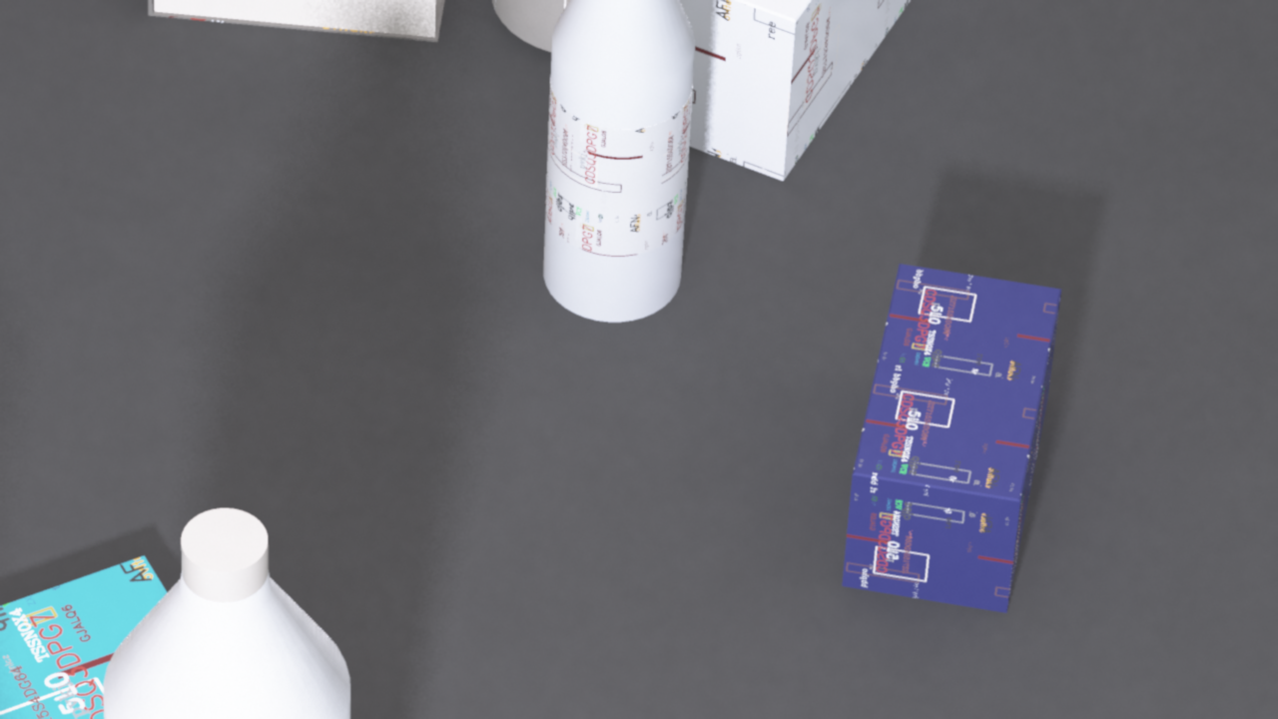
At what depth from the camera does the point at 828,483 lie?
2534 mm

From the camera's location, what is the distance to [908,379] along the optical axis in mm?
2482

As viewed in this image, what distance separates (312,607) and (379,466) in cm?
8.4

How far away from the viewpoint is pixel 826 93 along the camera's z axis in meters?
2.674

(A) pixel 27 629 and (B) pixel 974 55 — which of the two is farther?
(B) pixel 974 55

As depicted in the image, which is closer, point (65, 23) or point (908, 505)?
point (908, 505)

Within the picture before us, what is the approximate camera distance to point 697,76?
8.667ft

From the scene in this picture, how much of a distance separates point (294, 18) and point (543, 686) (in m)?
0.410

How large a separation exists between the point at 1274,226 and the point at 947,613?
0.280m

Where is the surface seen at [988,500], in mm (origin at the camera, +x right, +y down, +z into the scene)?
(142, 57, 2440)

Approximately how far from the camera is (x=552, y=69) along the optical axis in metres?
2.523

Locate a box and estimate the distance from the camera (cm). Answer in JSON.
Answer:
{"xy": [951, 438], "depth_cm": 245.9}

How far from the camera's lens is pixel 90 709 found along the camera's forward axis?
2.400m

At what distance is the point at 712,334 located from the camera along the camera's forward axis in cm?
259.3

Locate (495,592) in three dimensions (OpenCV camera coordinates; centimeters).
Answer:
(-5.9, 9.7, 248.4)

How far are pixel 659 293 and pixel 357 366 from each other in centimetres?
13.5

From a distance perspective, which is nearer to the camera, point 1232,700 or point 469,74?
point 1232,700

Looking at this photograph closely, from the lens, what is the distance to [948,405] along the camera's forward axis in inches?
97.34
